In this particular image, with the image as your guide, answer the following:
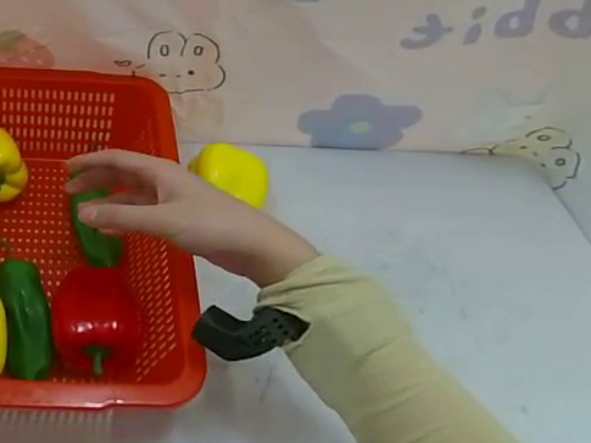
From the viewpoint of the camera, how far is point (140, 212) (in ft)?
1.43

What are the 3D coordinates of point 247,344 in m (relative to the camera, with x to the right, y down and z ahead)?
(-0.029, 0.082, 0.436)

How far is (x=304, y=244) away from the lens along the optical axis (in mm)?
445

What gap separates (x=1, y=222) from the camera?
0.60 m

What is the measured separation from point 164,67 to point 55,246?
0.703 feet

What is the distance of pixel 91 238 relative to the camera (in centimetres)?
57.5

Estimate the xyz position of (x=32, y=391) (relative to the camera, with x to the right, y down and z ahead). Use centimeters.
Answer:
(-15.8, 12.0, 41.3)

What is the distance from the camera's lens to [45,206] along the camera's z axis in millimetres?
612

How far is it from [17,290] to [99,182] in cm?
12.0

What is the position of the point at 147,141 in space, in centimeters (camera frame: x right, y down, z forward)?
(-12.8, -7.8, 61.2)

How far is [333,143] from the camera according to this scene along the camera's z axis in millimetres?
777

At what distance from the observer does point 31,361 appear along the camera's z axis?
1.608ft

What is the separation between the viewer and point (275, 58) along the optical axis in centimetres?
63.8

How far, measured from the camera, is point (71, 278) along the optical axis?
50.9 cm
